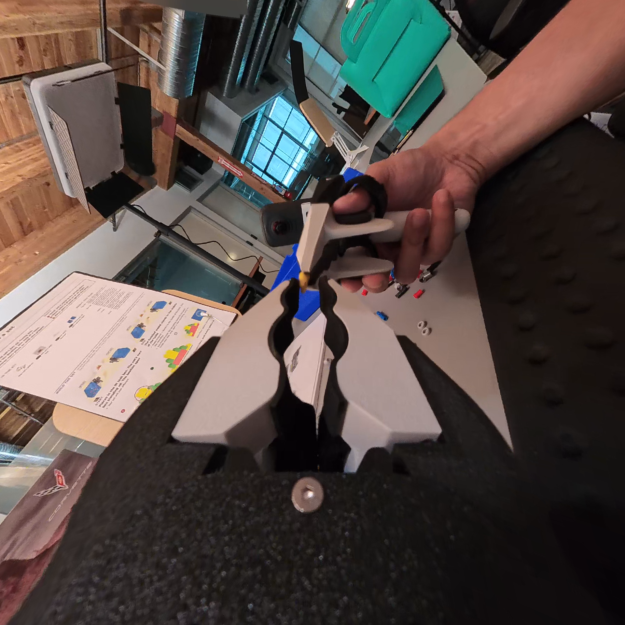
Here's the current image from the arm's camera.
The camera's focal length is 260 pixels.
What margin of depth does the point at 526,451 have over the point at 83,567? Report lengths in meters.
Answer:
0.078
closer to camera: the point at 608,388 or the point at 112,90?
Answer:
point at 608,388
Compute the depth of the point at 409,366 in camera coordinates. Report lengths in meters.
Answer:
0.083
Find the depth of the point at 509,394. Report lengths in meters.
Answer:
0.140
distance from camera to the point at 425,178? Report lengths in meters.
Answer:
0.229
